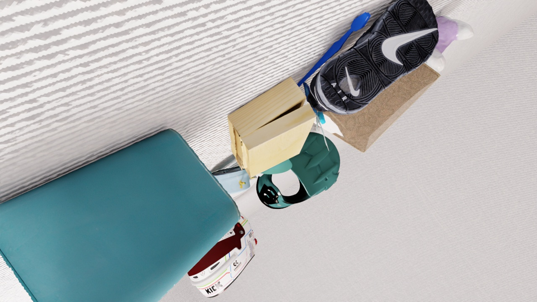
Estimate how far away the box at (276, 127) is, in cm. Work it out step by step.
Endpoints: (232, 152), (309, 105)
Real size ≈ 16.6 cm
Apparent size = √((309 − 232)² + (152 − 105)²) = 90 px
Focal length ≈ 380 px
Depth = focal length × real size / apparent size = 380 × 16.6 / 90 = 70.1 cm
